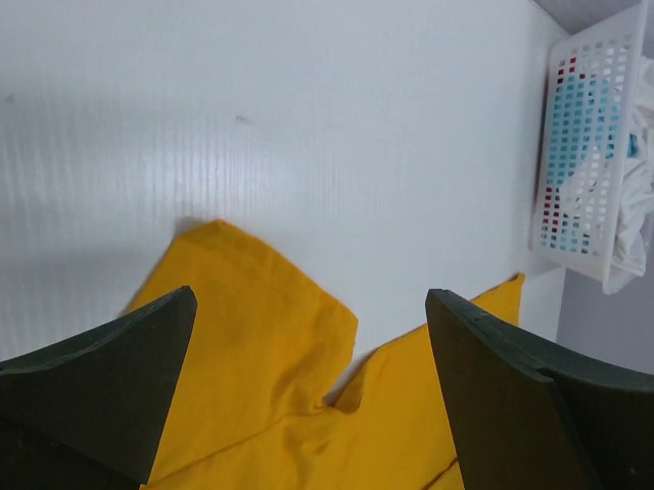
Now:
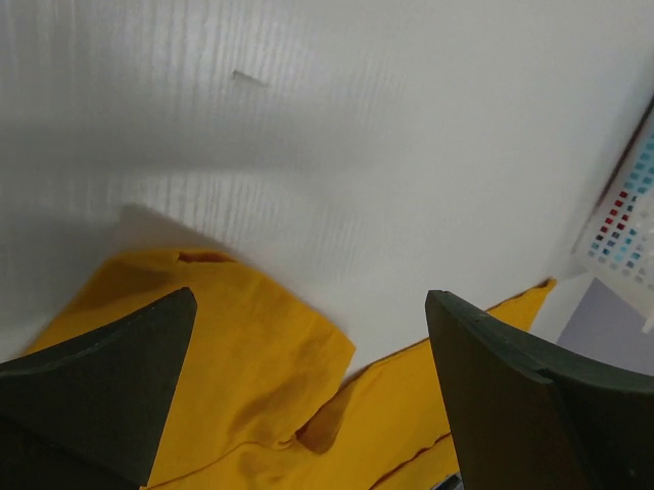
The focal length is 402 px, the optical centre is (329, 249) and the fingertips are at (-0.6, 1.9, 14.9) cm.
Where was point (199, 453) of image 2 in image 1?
[251, 419]
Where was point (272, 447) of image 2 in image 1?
[309, 412]
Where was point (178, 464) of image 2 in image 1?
[236, 428]
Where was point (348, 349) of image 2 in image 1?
[352, 320]
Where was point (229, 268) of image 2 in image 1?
[251, 245]
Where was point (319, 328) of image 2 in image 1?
[325, 299]
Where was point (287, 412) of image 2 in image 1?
[314, 375]
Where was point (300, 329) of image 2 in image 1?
[311, 300]
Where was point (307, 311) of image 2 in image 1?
[312, 284]
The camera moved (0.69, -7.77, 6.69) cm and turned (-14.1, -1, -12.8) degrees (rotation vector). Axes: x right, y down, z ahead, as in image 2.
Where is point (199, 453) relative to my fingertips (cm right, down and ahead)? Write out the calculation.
Match in image 1: (251, 419)
Lens distortion: small
With the camera's turn undone = (251, 419) rotated by (14.1, 1, 12.8) degrees = (240, 293)
Shift in y = 293 - 453 = -160 px
Pixels from centre = 293 - 249 = 44 px
Depth = (focal length × move down - pixels from centre × move ahead) / shift = (402 × (-7.77) - 44 × 6.69) / (-160) = (-3123.54 - 294.36) / (-160) = -3417.9 / (-160) = 21.4 cm
Right of the camera ≈ -7.0 cm
Down from the camera ≈ 11.1 cm
From the fingertips = (right, down, depth) - fingertips = (-7.0, 11.1, 21.4) - (-0.6, 1.9, 14.9) = (-6.4, 9.2, 6.5) cm
Would closing now pinch that exact spot? no
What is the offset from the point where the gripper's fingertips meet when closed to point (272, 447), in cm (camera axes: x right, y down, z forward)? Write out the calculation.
Match in image 1: (309, 412)
Lens distortion: small
With the camera's turn undone = (309, 412) rotated by (14.1, 1, 12.8) degrees = (294, 299)
Shift in y = 299 - 447 = -148 px
Pixels from centre = 299 - 249 = 50 px
Depth = (focal length × move down - pixels from centre × move ahead) / shift = (402 × (-7.77) - 50 × 6.69) / (-148) = (-3123.54 - 334.5) / (-148) = -3458.04 / (-148) = 23.4 cm
Right of the camera ≈ -3.4 cm
Down from the camera ≈ 11.6 cm
From the fingertips = (right, down, depth) - fingertips = (-3.4, 11.6, 23.4) - (-0.6, 1.9, 14.9) = (-2.8, 9.7, 8.5) cm
Would closing now pinch that exact spot? no
